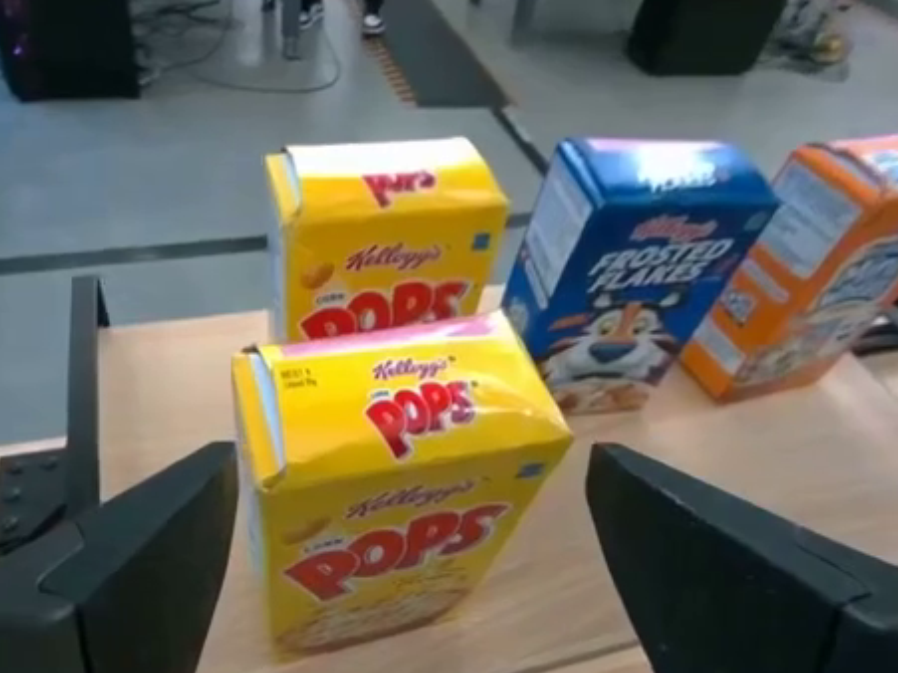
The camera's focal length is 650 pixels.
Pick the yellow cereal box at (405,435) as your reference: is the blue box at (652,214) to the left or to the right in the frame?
Right.
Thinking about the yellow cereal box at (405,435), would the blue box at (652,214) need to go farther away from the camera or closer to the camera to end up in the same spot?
Closer.
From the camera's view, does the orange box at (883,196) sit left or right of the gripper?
Right.
